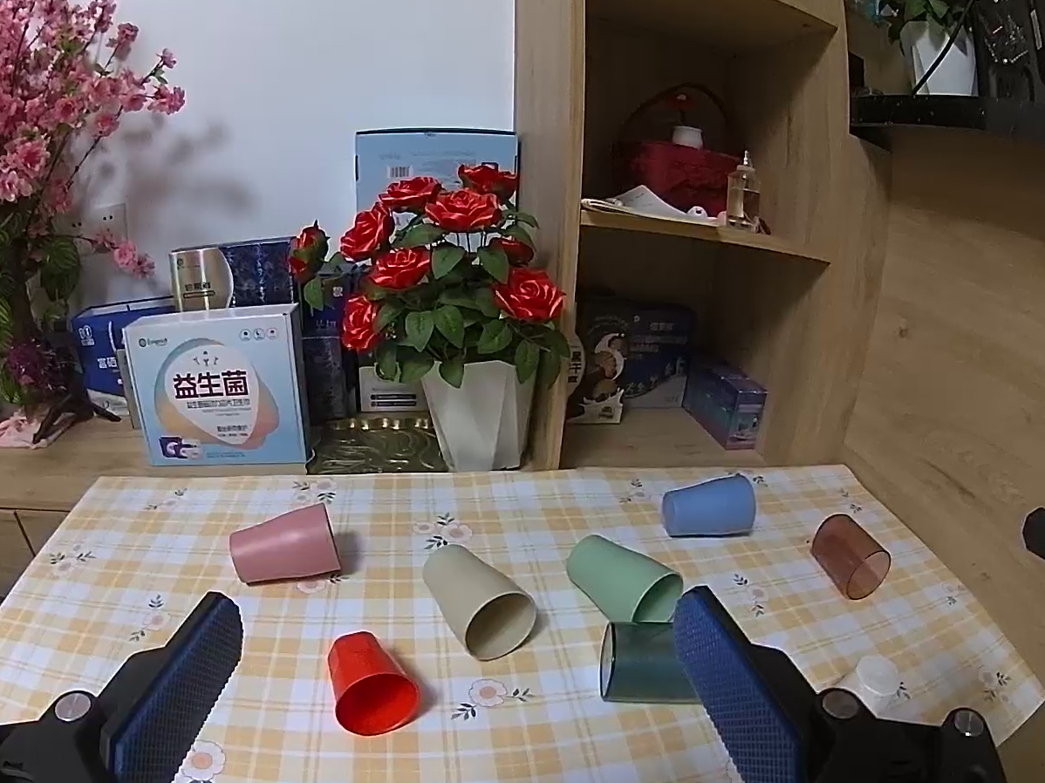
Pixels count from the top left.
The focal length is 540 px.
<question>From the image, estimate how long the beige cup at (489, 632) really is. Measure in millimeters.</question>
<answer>Estimated 116 mm.</answer>
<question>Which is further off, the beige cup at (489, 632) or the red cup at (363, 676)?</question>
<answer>It's the beige cup.</answer>
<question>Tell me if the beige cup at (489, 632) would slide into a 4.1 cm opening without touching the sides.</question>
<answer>No.</answer>
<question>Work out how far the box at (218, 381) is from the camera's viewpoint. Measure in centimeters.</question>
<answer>Looks like 73.4 cm.</answer>
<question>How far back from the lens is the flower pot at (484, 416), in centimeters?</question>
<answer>71.2 cm.</answer>
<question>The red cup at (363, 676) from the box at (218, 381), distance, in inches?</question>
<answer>Roughly 21.2 in in a straight line.</answer>
